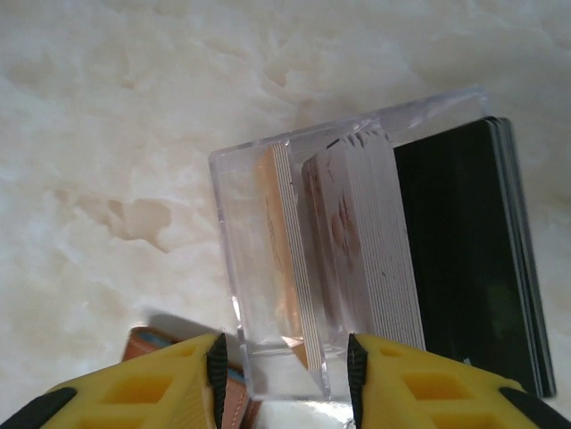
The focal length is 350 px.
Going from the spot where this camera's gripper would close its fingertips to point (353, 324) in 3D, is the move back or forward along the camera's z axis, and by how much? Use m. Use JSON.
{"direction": "forward", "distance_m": 0.032}

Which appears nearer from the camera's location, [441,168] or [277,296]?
[441,168]

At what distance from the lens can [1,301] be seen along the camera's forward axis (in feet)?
0.708

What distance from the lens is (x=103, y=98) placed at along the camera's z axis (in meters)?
0.200

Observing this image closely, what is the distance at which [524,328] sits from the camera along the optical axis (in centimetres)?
10.3

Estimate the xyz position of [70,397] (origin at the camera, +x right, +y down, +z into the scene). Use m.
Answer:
(-0.038, 0.032, 0.062)

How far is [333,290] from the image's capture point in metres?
0.137

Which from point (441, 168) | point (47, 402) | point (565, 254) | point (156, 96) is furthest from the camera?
point (156, 96)

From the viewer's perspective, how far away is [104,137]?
20.1 centimetres

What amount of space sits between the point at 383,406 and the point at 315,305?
66mm

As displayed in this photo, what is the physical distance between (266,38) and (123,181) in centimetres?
11.2

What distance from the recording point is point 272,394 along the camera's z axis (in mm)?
189

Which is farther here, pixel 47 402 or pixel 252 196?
pixel 252 196

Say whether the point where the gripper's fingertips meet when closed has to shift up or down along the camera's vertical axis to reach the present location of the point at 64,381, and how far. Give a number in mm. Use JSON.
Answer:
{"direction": "down", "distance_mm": 63}

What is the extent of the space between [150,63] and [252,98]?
0.206 feet

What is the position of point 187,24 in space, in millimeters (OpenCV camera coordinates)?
(-54, -106, 190)

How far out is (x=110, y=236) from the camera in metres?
0.202

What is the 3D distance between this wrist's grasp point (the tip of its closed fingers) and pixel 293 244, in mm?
43

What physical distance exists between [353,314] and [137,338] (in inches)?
4.81

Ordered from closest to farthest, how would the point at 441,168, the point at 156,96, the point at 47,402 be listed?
the point at 47,402 < the point at 441,168 < the point at 156,96

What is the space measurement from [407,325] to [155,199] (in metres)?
0.147

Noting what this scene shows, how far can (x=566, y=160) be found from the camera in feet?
0.533

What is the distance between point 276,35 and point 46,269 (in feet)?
0.623

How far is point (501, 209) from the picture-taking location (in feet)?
0.335

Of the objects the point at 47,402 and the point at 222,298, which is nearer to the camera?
the point at 47,402

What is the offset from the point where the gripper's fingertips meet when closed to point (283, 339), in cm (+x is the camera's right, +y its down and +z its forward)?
(-0.2, 2.9, 9.4)

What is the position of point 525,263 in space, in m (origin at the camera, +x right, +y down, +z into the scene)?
(0.070, 0.013, 0.102)
